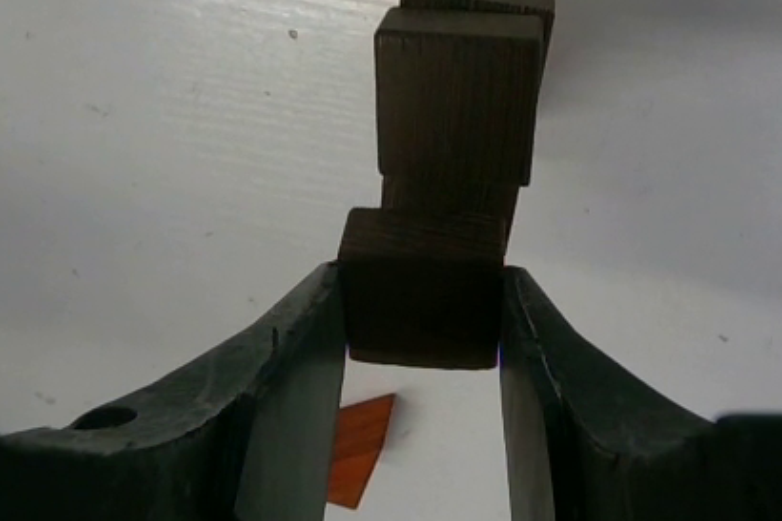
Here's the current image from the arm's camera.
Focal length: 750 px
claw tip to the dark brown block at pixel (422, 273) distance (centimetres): 1.1
